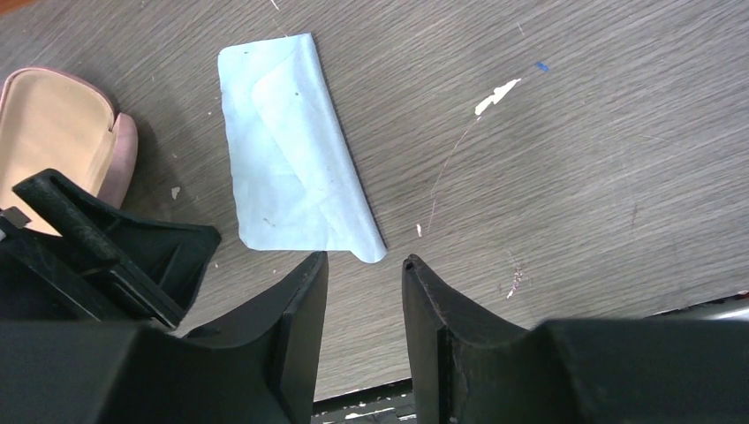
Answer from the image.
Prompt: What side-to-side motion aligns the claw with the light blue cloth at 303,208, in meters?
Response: Left 0.042 m.

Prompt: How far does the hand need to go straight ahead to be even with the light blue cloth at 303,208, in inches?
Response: About 3.5 in.

